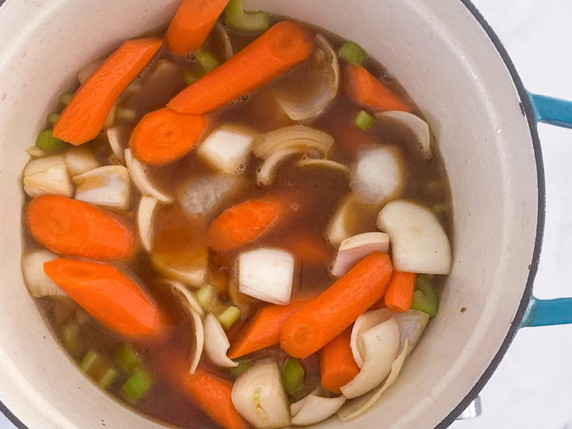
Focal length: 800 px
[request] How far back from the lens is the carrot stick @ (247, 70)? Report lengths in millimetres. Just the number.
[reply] 348
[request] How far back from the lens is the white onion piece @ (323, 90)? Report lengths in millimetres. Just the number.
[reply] 361
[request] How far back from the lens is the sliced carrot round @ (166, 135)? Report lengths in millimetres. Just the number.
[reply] 349
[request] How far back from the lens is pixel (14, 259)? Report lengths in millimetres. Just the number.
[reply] 348
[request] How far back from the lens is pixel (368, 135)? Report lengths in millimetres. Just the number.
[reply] 359
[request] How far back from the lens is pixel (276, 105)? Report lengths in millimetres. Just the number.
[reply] 359
